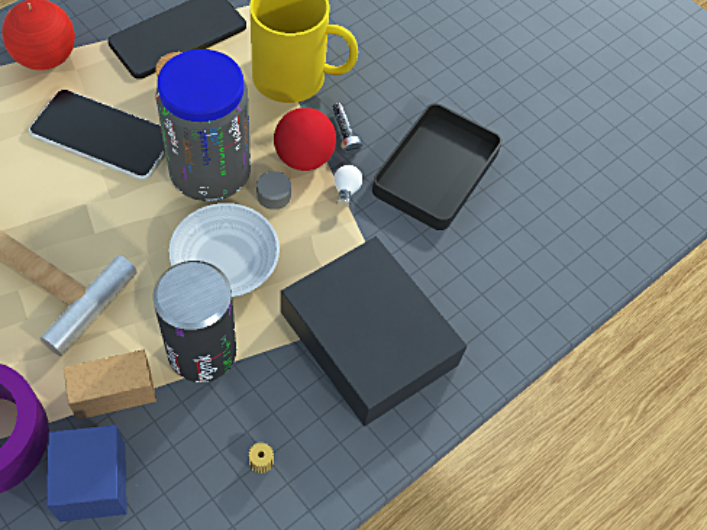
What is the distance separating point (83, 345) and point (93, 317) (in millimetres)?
28

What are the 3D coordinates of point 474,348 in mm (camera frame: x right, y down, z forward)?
(118, 81, 851)

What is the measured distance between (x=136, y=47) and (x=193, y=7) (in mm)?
90

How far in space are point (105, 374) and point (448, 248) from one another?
0.370m

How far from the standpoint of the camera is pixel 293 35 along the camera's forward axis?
35.34 inches

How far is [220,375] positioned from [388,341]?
0.529 ft

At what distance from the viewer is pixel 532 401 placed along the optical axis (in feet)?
5.706

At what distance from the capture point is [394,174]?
3.100ft

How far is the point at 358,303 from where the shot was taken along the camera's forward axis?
0.812m

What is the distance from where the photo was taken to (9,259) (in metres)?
0.835

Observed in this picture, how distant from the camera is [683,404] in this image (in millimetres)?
1763

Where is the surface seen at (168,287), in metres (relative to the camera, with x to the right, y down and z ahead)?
(-0.155, 0.019, 0.720)

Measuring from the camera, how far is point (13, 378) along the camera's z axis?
74.6 cm

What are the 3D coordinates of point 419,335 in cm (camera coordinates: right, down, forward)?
(6.0, 6.5, 80.1)

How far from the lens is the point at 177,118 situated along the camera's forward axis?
0.802 metres

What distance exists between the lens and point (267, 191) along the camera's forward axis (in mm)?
900

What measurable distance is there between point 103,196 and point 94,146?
61mm
